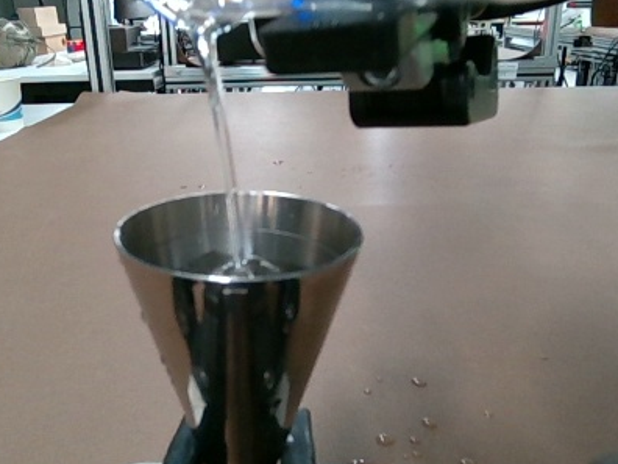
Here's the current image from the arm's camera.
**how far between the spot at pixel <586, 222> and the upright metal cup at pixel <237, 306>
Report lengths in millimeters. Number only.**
486

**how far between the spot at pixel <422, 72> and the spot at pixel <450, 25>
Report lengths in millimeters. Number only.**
19

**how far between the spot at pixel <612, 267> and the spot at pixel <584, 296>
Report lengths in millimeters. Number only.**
55

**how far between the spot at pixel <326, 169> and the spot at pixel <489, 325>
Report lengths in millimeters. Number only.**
363

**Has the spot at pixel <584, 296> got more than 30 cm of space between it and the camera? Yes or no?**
Yes

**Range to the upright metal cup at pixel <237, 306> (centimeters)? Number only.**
9.3

